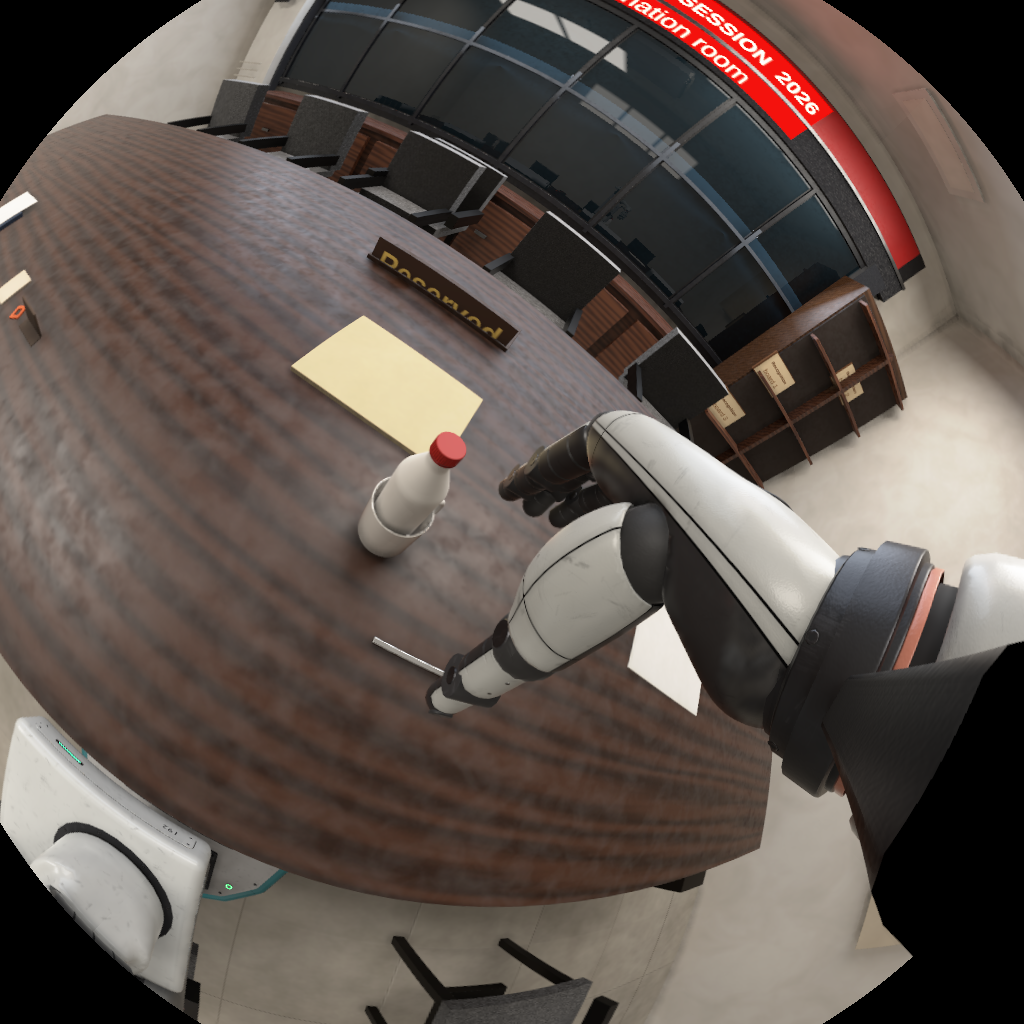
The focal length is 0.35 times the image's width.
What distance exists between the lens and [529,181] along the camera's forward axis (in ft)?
6.974

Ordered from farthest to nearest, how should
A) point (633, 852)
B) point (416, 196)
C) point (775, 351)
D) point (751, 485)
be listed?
point (775, 351)
point (416, 196)
point (633, 852)
point (751, 485)

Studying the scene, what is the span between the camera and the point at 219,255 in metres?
0.494

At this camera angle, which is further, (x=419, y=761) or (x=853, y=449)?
(x=853, y=449)

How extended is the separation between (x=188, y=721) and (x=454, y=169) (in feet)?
8.333

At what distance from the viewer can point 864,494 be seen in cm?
206.1

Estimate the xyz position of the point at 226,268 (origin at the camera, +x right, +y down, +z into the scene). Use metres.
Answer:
(-0.645, -0.550, 0.498)

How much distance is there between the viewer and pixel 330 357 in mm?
577

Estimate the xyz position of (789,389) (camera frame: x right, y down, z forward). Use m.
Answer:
(2.400, -1.059, 2.350)

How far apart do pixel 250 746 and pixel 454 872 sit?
0.342m

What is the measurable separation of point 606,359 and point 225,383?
9.034 feet

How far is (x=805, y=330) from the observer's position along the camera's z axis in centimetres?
196.5

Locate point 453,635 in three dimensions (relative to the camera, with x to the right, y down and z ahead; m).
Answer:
(-0.089, 0.189, 0.525)

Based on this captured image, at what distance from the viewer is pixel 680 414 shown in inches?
87.89

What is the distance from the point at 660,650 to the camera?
0.796 m

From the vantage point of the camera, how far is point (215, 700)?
289mm

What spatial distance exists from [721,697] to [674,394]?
2.448 meters

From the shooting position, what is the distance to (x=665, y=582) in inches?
3.60

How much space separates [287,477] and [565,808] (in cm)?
71.8

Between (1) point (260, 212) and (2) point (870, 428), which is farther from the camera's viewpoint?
(2) point (870, 428)

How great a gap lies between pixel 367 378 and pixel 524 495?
0.510 metres

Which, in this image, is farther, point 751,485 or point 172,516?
point 172,516

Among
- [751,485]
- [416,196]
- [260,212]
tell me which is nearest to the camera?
[751,485]
